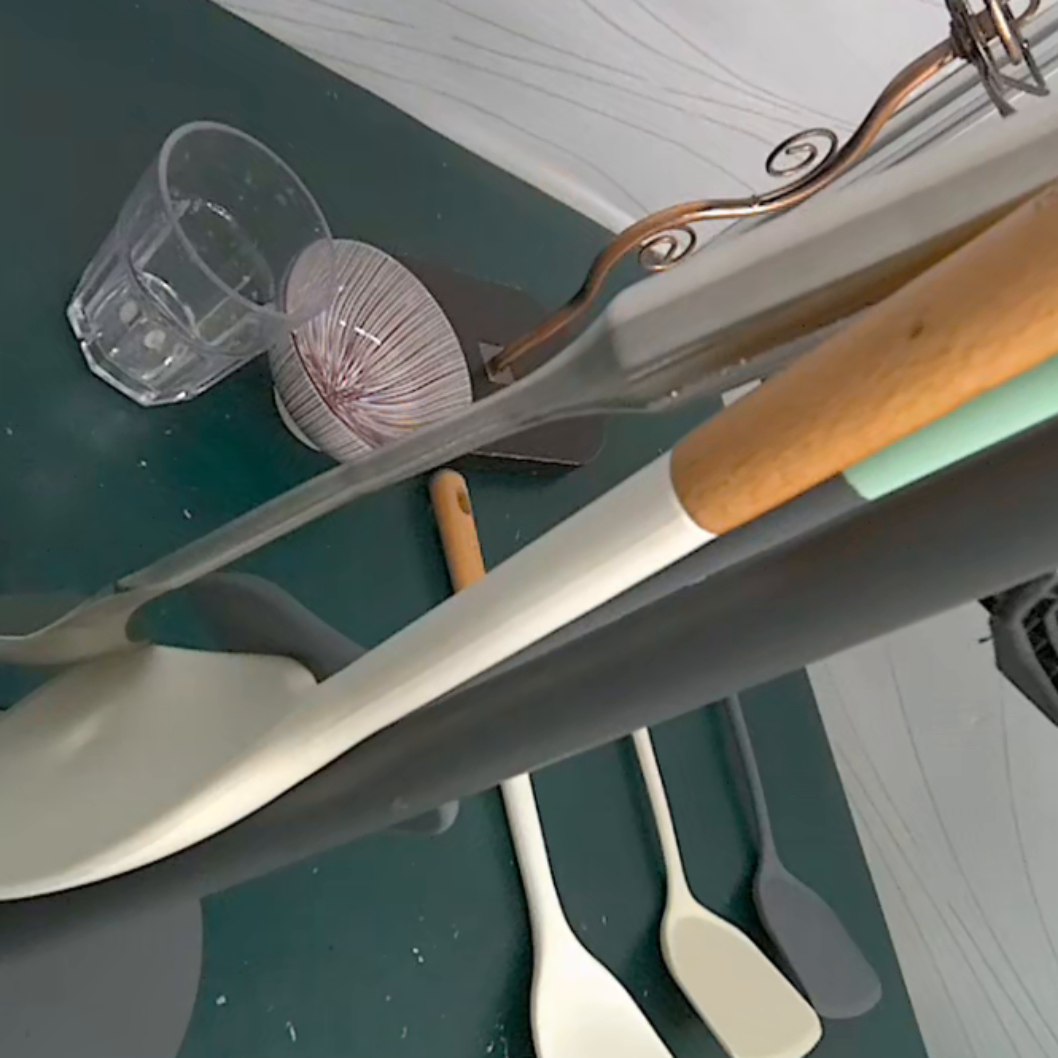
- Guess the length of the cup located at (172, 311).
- About 11.2 centimeters.
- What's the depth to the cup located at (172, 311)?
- About 41.6 centimeters.
